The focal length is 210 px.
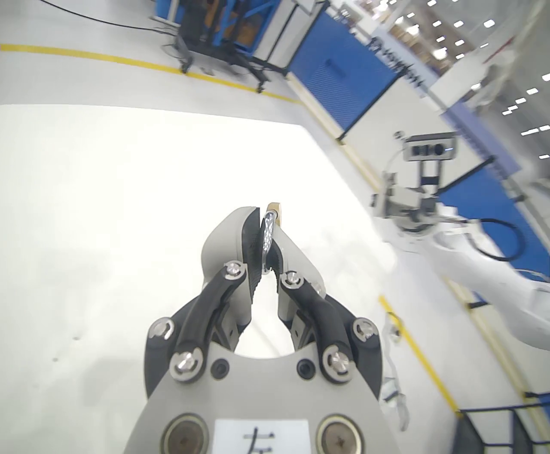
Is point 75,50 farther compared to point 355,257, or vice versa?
point 75,50

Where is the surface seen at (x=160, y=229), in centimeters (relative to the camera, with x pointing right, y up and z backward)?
(-15.5, -0.3, -29.3)

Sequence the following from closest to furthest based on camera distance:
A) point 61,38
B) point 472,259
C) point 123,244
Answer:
1. point 123,244
2. point 472,259
3. point 61,38

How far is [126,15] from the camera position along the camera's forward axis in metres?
1.839

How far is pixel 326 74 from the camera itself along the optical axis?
2787 mm

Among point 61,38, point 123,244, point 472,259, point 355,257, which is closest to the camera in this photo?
point 123,244

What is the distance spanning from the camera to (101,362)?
7.65 inches

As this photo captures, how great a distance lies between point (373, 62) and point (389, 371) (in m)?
3.240

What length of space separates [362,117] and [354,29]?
1.063 m

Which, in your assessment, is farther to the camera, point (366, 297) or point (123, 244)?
point (366, 297)

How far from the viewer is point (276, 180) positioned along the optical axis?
1.669 feet

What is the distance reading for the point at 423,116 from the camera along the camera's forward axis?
2286 millimetres

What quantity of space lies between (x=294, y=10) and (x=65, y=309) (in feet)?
11.054

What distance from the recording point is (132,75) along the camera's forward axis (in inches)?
57.87

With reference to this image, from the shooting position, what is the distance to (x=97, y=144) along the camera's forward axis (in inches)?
11.76

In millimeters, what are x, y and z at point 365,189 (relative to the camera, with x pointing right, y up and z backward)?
(1288, 501, -2684)

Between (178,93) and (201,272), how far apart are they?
1.899 meters

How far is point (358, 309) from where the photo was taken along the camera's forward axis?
44.6 centimetres

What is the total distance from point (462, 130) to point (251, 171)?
2.878 m

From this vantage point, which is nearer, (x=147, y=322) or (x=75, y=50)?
(x=147, y=322)

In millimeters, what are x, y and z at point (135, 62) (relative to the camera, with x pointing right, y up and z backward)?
(-1069, 1333, -1564)

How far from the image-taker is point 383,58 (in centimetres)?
232.6

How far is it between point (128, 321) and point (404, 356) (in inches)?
78.24
